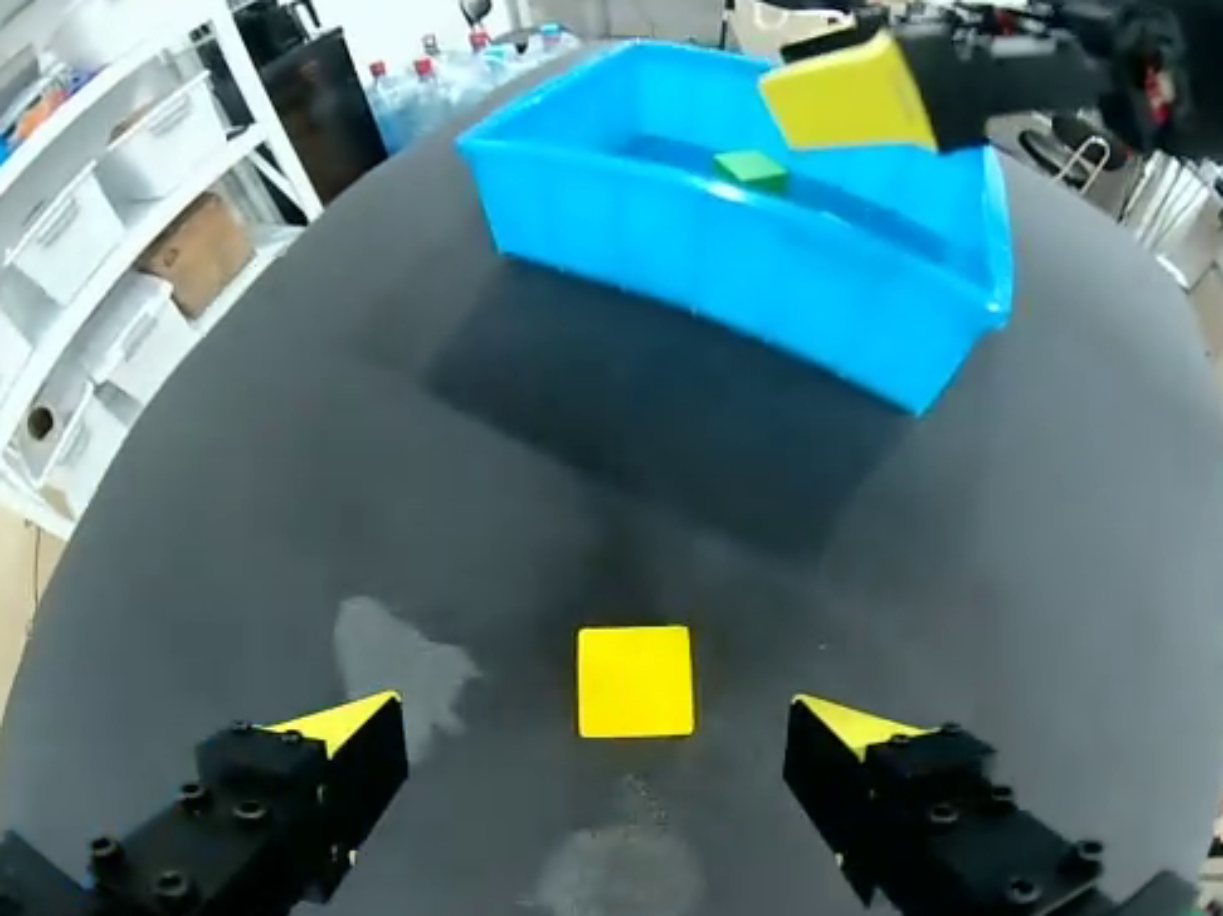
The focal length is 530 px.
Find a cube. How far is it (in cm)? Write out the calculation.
Pixel: (632, 683)
Endpoints: (577, 681), (693, 681)
Size in pixels = 693 − 577 = 116 px
Real size ≈ 3.1 cm
Distance from the camera = focal length × real size / size in pixels = 530 × 3.1 / 116 = 14.2 cm
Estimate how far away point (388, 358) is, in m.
0.229
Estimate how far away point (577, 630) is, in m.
0.172
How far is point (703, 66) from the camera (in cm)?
22.7
